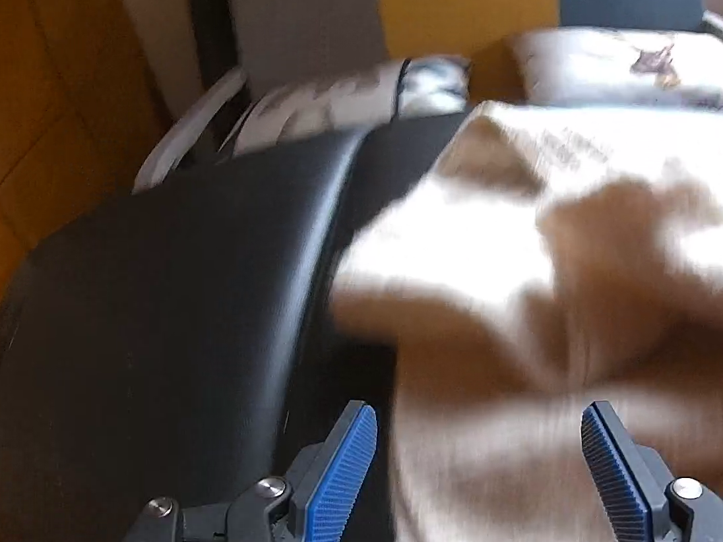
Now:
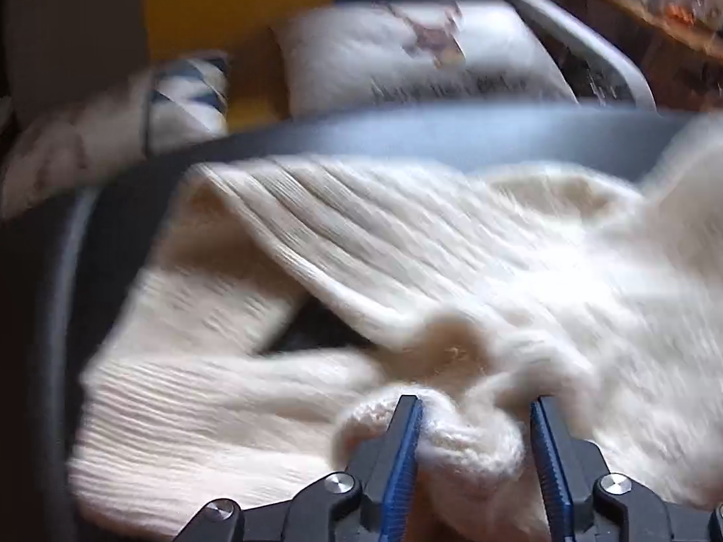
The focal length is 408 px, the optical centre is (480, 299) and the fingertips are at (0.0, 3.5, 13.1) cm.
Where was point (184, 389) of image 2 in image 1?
[451, 249]
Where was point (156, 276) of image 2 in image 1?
[437, 176]
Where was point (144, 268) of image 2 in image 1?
[427, 171]
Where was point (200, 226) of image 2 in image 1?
[478, 147]
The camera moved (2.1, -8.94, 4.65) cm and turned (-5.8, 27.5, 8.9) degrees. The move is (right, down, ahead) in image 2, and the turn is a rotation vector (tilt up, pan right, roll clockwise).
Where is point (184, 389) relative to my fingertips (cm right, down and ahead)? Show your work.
In image 1: (451, 249)
Lens distortion: too large to triangulate
Estimated depth ≈ 15.7 cm
Right of the camera ≈ -14.5 cm
Down from the camera ≈ 4.4 cm
From the fingertips = (right, down, depth) − fingertips = (-14.5, 4.4, 15.7) − (0.0, 3.5, 13.1) = (-14.5, 0.9, 2.6) cm
Between the fingers? no
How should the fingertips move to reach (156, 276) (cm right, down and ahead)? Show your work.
In image 1: (437, 176)
Lens distortion: large, but it mostly cancels out here
Corrected for the turn = (437, 176) rotated by (5.8, -27.5, -8.9) degrees = (174, 125)
Parallax in y = 125 − 276 = -151 px
Pixels from centre = 125 − 299 = -174 px
Depth = (focal length × move down − pixels from centre × move ahead) ÷ parallax = (408 × (-8.94) − (-174) × 4.65) ÷ (-151) = (-3647.52 − (-809.1)) ÷ (-151) = -2838.42 ÷ (-151) = 18.8 cm
Right of the camera ≈ -19.6 cm
Down from the camera ≈ -1.4 cm
From the fingertips = (right, down, depth) − fingertips = (-19.6, -1.4, 18.8) − (0.0, 3.5, 13.1) = (-19.6, -4.9, 5.7) cm
Between the fingers? no
